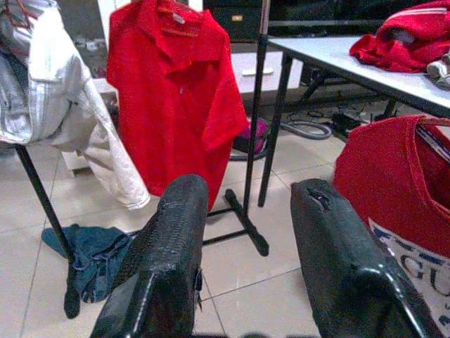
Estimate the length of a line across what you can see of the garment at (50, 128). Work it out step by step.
True size ≈ 20.3 cm
Opposite edges: (20, 143), (103, 103)
Size in the image = √((103 − 20)² + (143 − 103)²) = 92 px
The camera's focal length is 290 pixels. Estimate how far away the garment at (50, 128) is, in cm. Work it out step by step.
Distance from the camera = focal length × true size / size in the image = 290 × 20.3 / 92 = 64.0 cm
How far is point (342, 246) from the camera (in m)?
0.063
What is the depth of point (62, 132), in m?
0.702
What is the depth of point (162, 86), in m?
0.784
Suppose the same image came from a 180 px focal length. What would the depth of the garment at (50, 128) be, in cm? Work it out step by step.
Distance from the camera = focal length × true size / size in the image = 180 × 20.3 / 92 = 39.7 cm
